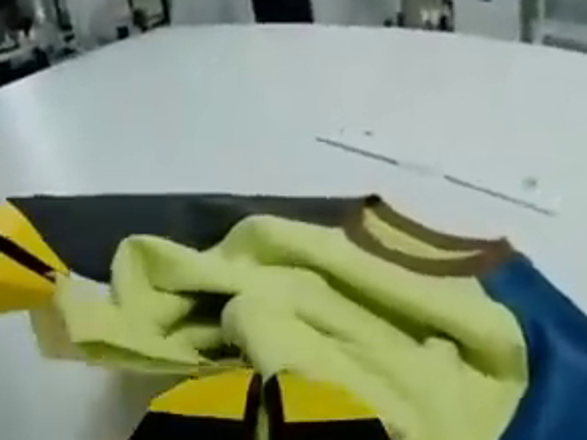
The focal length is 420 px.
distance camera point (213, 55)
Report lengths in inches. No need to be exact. ~40 inches
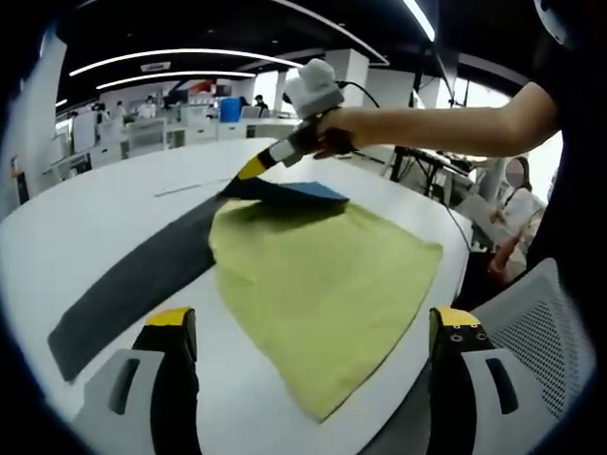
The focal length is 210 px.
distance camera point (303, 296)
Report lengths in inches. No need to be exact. ~9 inches
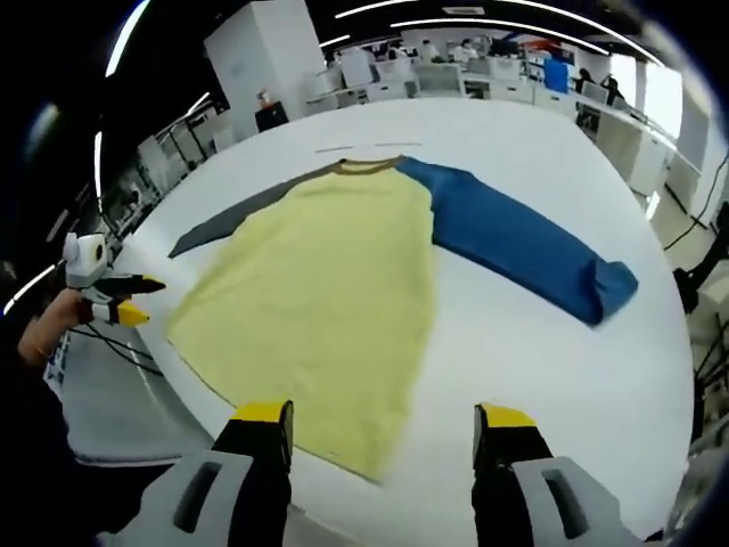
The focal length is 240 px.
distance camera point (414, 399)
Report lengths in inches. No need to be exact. ~6 inches
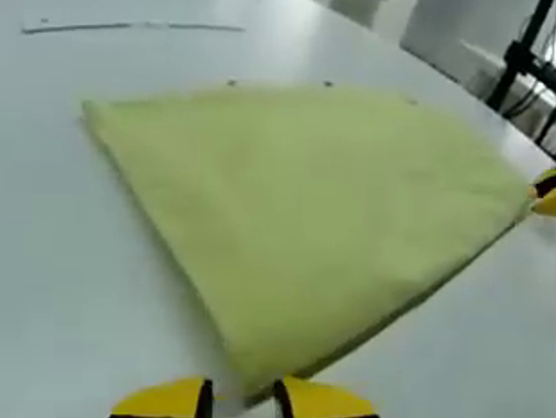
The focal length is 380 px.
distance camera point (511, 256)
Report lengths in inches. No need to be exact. ~10 inches
